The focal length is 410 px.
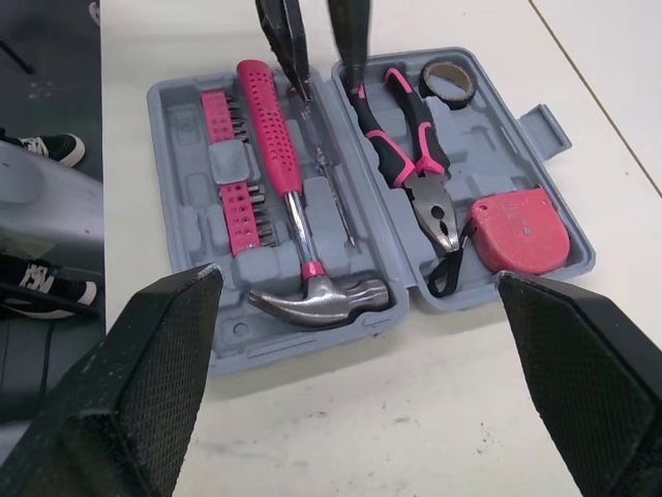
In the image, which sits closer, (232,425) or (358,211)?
(232,425)

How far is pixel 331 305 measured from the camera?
216 mm

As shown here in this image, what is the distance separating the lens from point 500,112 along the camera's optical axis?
0.969 ft

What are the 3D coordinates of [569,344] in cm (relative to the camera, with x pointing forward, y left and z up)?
(7.3, -4.4, -1.7)

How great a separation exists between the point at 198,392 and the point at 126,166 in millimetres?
225

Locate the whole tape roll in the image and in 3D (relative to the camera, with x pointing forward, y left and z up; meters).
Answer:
(447, 80), at (0.316, -0.093, 0.136)

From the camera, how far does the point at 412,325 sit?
0.239 m

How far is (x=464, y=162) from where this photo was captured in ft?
0.927

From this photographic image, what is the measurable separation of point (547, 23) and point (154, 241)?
40.6 cm

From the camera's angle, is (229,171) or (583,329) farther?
(229,171)

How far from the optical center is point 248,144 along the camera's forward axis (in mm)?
260

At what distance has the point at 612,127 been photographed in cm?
33.2

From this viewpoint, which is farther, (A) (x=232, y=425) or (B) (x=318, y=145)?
(B) (x=318, y=145)

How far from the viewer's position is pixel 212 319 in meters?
0.096

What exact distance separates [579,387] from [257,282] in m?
0.170

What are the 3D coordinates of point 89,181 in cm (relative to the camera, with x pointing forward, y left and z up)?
(40.1, 23.9, 7.1)

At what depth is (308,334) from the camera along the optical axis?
209 mm
